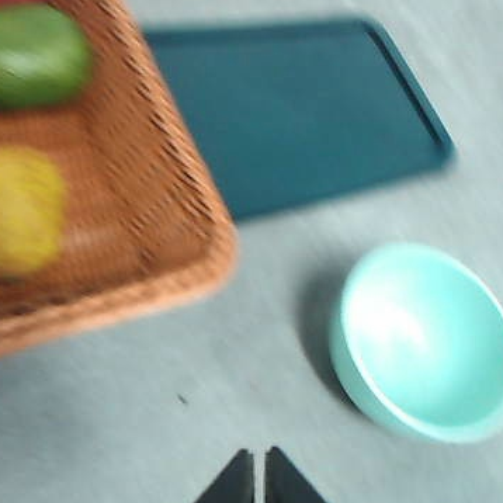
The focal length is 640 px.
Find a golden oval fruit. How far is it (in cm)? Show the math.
Position in the image: (9, 210)
Opposite edges: (7, 275), (13, 144)
Apparent span = √((13 - 7)² + (275 - 144)²) = 131 px
Real span ≈ 6.5 cm
Distance = focal length × real span / apparent span = 640 × 6.5 / 131 = 31.8 cm
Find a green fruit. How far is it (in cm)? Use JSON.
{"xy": [16, 55], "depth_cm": 33.8}
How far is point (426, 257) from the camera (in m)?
0.405
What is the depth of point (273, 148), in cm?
45.4
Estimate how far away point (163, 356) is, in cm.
36.3
